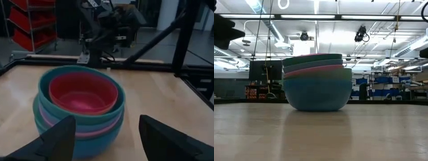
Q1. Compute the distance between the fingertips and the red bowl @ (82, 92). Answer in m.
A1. 0.235 meters.

